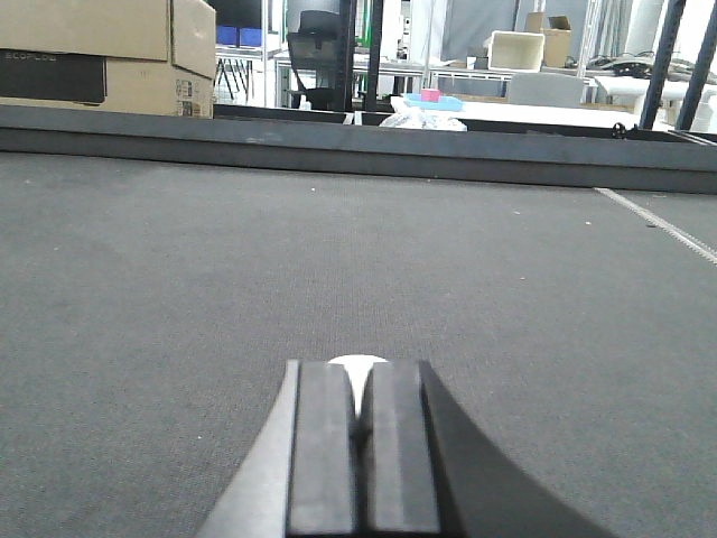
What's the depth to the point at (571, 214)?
around 77.8 centimeters
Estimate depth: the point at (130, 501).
around 27.8 centimeters
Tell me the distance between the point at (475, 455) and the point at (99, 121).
around 94.0 centimeters
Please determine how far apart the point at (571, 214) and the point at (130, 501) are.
around 67.1 centimeters
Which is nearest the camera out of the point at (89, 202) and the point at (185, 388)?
the point at (185, 388)
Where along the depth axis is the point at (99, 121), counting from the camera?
around 88.6 centimeters
